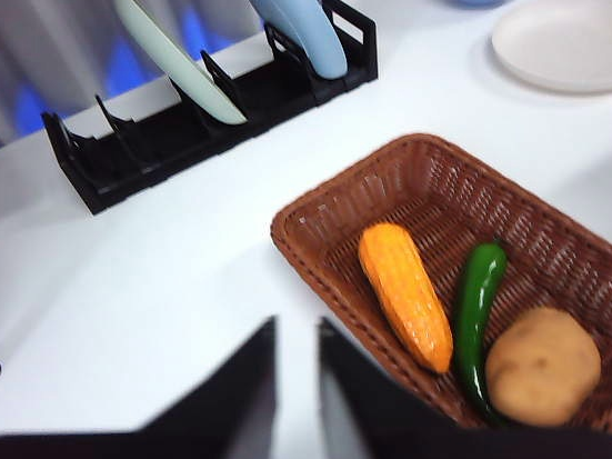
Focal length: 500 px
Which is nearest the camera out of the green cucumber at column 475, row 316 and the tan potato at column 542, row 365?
the tan potato

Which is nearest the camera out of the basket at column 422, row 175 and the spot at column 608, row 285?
the spot at column 608, row 285

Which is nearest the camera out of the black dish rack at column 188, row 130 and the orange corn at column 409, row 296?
the orange corn

